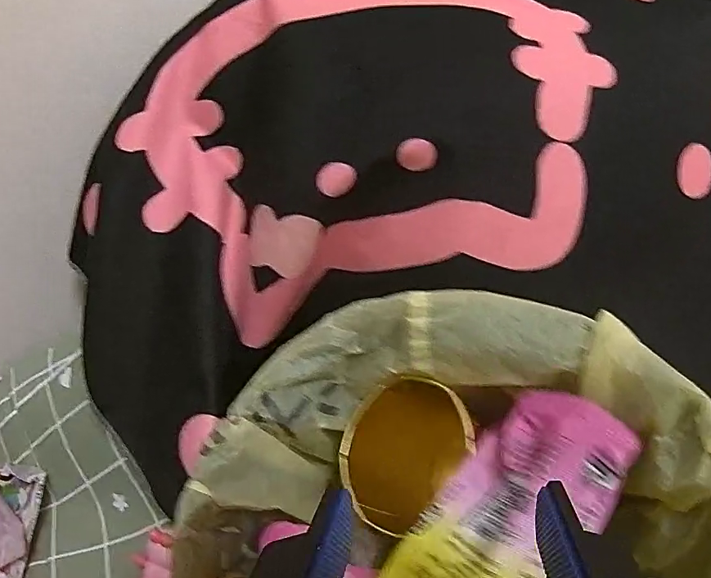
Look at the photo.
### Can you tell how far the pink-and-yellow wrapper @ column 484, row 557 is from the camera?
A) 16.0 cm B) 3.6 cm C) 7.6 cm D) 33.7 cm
A) 16.0 cm

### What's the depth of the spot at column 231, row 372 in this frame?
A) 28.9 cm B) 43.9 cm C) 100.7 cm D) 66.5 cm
A) 28.9 cm

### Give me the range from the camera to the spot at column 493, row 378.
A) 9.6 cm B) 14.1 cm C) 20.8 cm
C) 20.8 cm

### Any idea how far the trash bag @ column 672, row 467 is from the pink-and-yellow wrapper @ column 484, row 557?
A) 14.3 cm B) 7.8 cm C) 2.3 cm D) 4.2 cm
B) 7.8 cm

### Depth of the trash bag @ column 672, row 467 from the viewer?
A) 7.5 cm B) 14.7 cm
B) 14.7 cm

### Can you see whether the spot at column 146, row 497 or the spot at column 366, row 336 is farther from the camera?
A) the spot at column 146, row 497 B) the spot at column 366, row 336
A) the spot at column 146, row 497

